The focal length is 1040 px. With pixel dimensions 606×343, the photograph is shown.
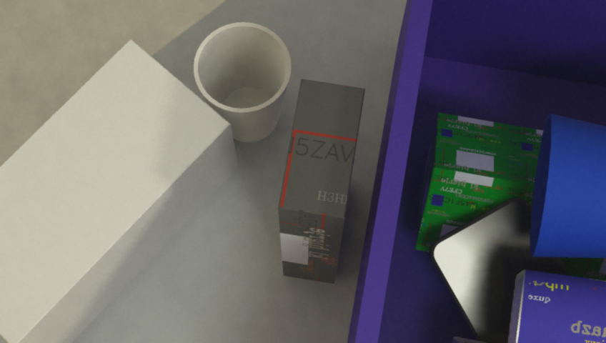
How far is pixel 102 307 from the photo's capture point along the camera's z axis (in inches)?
29.89

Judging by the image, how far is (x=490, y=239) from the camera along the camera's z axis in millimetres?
688

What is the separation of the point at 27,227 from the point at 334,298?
22.9cm

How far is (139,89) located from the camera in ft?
2.33

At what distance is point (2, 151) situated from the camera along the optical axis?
5.302 feet

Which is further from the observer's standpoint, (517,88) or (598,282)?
(517,88)

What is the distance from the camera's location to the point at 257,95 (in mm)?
812

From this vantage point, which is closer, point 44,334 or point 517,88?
point 44,334

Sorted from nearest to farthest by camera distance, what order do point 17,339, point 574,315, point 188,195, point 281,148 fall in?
point 574,315 → point 17,339 → point 188,195 → point 281,148

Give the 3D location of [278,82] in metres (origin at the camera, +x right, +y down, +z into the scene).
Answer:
(-0.018, -0.066, 0.773)

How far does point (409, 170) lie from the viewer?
2.600 feet

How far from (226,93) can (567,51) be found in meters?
0.26

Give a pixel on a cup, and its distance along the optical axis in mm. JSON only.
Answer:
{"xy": [244, 77], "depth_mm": 800}

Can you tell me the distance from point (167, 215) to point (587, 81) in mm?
343

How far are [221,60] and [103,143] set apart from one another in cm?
11.6

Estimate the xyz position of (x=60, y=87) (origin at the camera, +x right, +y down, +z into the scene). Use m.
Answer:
(-0.385, -0.133, 1.648)

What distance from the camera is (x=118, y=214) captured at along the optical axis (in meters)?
0.68

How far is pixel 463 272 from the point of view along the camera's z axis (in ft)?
2.26
